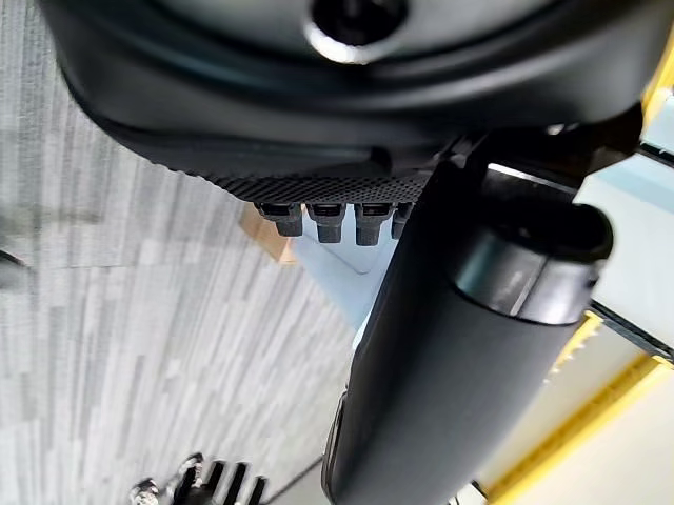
- Does the surface at (x=297, y=360) fall at a range of less than 93 inches from the camera?
A: Yes
B: No
- A
- Depth estimate for the surface at (x=8, y=335), please.
A: 11 inches
B: 23 inches
- B
- distance from camera to the surface at (x=54, y=473)?
A: 35 inches
B: 102 inches
C: 60 inches
- A
- Could you estimate how far the surface at (x=265, y=307) is from the camera?
A: 62 inches
B: 22 inches
C: 44 inches
D: 31 inches
- C
- What is the depth value of the surface at (x=319, y=257)?
A: 58 inches
B: 26 inches
- B
